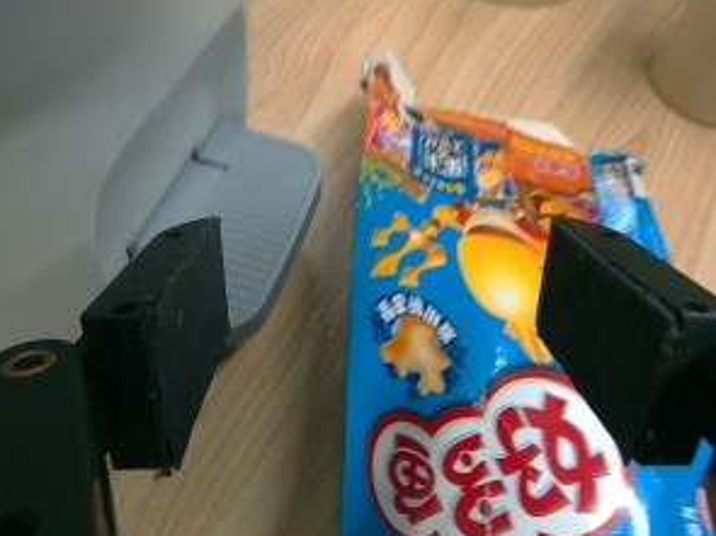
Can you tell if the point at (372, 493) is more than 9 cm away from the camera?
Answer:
yes
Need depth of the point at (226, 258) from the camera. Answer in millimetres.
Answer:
142
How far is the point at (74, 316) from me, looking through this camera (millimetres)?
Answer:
98
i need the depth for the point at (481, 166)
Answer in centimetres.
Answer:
18.3
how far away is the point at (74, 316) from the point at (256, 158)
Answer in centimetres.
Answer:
7.8
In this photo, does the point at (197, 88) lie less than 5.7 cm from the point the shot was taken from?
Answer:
no
